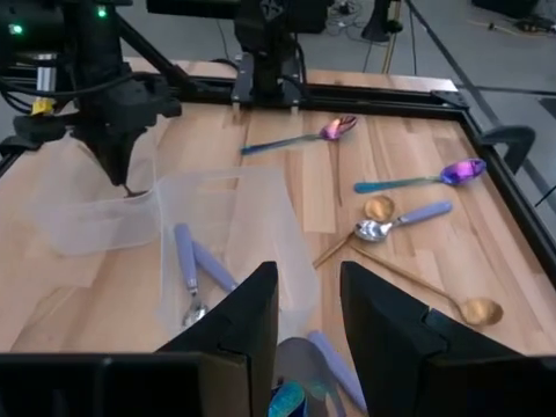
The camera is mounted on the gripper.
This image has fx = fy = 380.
Depth of point (257, 392) from the viewer? Round it. 7 cm from the camera.
Of point (553, 146) and point (28, 21), which lies nearer to the camera? It looks like point (28, 21) is nearer.
Depth of point (96, 297) from the viewer? Round it. Point (96, 297) sits about 40 cm away.
Identify the one closer to the camera: point (52, 64) or point (439, 192). I'd say point (52, 64).
quick q: point (117, 307) under 50 cm from the cam? Reply YES or NO. YES.
